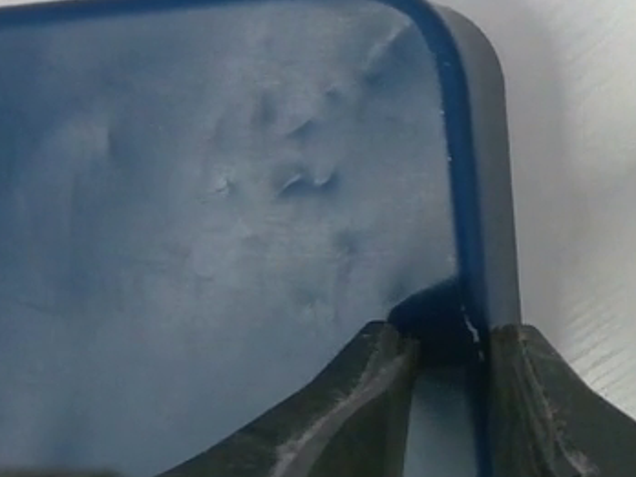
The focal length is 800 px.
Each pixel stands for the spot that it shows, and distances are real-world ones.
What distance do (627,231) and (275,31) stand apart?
10.0cm

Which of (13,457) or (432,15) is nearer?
(432,15)

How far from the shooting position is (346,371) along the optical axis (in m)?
0.115

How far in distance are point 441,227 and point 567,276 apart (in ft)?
0.220

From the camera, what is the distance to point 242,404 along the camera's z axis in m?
0.165

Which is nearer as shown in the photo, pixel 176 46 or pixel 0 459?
pixel 176 46

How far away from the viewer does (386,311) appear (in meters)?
0.151

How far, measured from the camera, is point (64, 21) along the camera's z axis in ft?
0.534

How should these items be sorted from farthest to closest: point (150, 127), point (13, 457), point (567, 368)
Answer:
point (13, 457) > point (150, 127) > point (567, 368)

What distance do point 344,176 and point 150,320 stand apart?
52 mm

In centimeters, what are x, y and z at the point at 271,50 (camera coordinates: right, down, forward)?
(-0.8, -3.5, 14.9)

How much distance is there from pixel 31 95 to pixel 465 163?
0.087 meters

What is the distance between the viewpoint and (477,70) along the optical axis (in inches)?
6.09

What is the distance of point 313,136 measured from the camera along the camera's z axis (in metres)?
0.150

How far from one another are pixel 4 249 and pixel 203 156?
1.96 inches

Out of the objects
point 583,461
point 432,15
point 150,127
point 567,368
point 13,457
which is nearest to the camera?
point 583,461

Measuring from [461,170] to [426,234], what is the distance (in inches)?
0.53

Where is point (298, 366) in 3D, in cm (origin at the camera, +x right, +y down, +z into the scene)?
(-0.3, 2.5, 15.9)

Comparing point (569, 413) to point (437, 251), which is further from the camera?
point (437, 251)

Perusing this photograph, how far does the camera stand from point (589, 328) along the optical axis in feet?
0.644

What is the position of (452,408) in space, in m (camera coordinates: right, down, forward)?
(0.026, 0.032, 0.148)

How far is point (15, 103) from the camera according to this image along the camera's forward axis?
17.0 cm

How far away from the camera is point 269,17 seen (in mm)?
148
